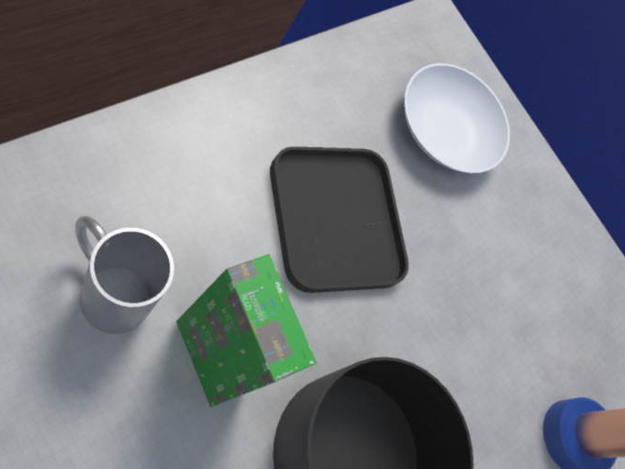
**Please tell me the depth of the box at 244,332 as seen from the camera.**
about 19.4 in

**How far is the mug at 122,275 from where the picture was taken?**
about 24.9 in

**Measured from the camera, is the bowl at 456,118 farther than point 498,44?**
no

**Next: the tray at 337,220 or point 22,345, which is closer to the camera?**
point 22,345

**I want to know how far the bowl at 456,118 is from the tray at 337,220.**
about 10.0 in

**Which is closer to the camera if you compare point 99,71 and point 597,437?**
point 597,437

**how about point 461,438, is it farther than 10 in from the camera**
yes

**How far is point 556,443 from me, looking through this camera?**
about 29.5 in

